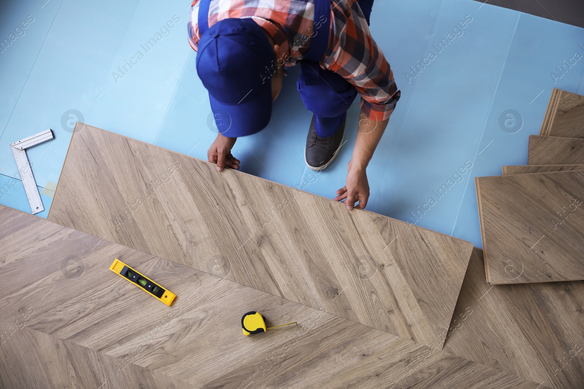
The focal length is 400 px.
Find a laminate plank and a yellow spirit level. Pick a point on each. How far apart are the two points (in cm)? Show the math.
Laminate plank: pixel (262, 234), depth: about 124.4 cm
Yellow spirit level: pixel (142, 281), depth: about 122.8 cm
Gap across the image: about 39.0 cm
Depth gap = 124.4 - 122.8 = 1.6 cm
Straight-line distance = sqrt(gap across the image^2 + depth gap^2) = sqrt(39.0^2 + 1.6^2) = 39.0 cm
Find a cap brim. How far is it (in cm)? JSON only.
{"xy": [243, 115], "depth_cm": 96.2}
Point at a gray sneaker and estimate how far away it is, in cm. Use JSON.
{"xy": [322, 147], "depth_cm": 142.7}
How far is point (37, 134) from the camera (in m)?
1.55
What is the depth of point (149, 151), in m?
1.30
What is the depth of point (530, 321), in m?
1.22
